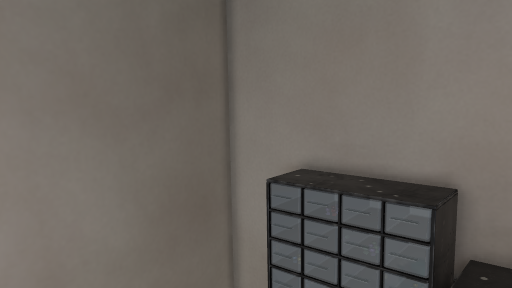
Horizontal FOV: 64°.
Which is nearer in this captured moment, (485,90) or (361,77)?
(485,90)

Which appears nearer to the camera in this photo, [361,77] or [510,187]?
[510,187]

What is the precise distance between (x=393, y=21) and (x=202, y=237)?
0.794 m

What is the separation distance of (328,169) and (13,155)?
0.724 metres

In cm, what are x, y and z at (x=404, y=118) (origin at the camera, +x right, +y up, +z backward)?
(34.0, 5.8, -93.1)

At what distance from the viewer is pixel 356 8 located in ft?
3.192

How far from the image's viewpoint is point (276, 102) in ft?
3.794

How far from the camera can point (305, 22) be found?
3.498ft

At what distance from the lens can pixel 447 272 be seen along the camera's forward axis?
85.3 cm

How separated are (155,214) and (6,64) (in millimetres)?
503

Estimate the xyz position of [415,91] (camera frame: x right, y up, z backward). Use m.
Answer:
(0.356, 0.117, -0.908)

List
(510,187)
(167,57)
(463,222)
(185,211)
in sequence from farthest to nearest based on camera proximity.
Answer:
(185,211)
(167,57)
(463,222)
(510,187)

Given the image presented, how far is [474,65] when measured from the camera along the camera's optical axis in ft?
2.716

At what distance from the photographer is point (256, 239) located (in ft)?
4.158

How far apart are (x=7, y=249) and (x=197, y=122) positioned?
561 millimetres

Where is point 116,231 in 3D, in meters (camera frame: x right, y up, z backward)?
(-0.342, -0.215, -0.999)

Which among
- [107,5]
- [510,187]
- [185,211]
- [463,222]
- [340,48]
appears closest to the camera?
[510,187]

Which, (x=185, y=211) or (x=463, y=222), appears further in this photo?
(x=185, y=211)

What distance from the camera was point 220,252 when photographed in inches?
50.96

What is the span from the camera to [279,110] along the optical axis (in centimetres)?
115.3

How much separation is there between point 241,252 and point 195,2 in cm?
77.7

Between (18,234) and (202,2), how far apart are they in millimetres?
751

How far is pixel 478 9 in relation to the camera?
812 millimetres
